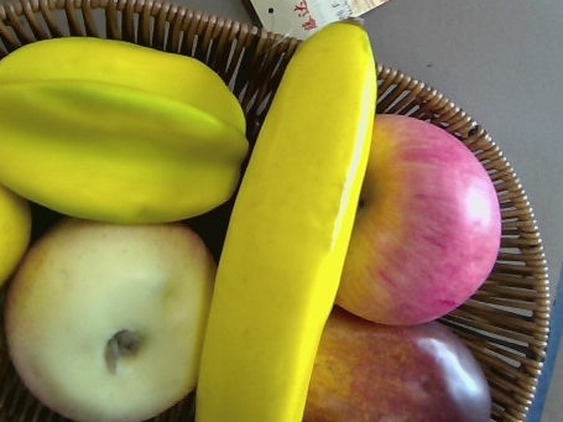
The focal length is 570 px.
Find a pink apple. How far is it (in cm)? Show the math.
Pixel: (423, 250)
Opposite edges: (406, 323), (448, 133)
Span in pixels = √((448 − 406)² + (323 − 133)²) = 195 px
Physical span ≈ 7.3 cm
Depth = focal length × physical span ÷ span in pixels = 570 × 7.3 ÷ 195 = 21.3 cm
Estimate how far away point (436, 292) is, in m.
0.206
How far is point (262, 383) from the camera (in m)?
0.174
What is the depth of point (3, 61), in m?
0.208
